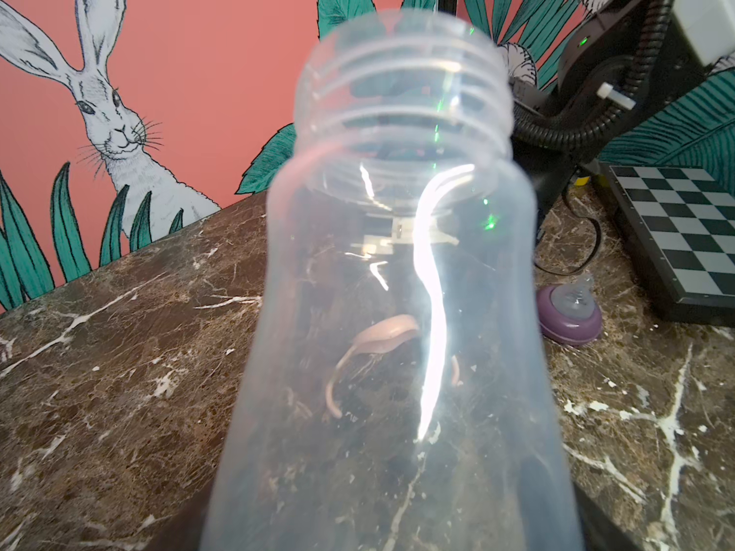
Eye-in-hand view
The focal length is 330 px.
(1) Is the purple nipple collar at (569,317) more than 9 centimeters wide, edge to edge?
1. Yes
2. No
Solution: 2
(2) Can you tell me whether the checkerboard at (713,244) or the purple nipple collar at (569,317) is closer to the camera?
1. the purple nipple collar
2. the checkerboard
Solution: 1
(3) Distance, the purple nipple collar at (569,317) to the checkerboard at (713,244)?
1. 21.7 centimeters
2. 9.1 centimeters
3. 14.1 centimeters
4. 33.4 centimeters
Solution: 1
